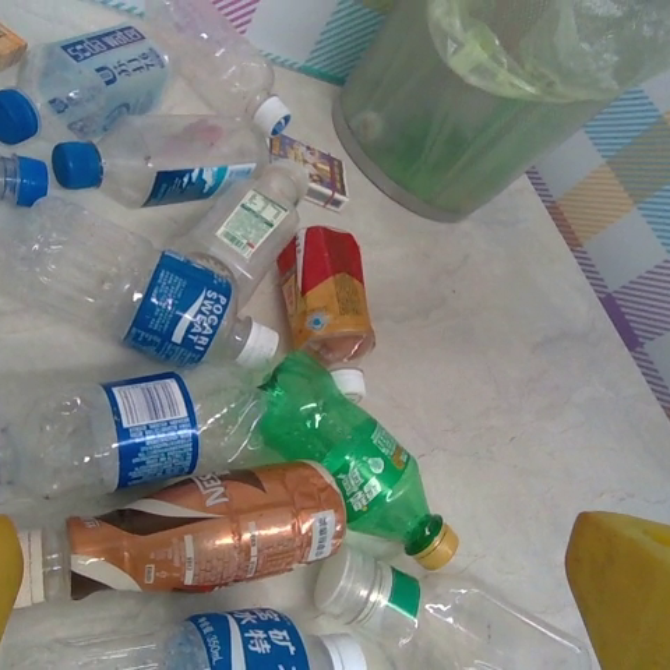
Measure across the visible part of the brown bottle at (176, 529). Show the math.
Actual size ≈ 4.8 cm
Edge pixels: (169, 486), (186, 590)
Size in the image = √((186 - 169)² + (590 - 486)²) = 105 px
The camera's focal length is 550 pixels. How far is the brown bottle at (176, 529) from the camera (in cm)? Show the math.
Distance = focal length · actual size / size in the image = 550 · 4.8 / 105 = 25.1 cm
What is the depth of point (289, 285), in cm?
40.9
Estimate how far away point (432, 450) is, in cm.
43.3
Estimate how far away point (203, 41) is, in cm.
48.2
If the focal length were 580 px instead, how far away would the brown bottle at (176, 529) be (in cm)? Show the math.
Distance = focal length · actual size / size in the image = 580 · 4.8 / 105 = 26.5 cm
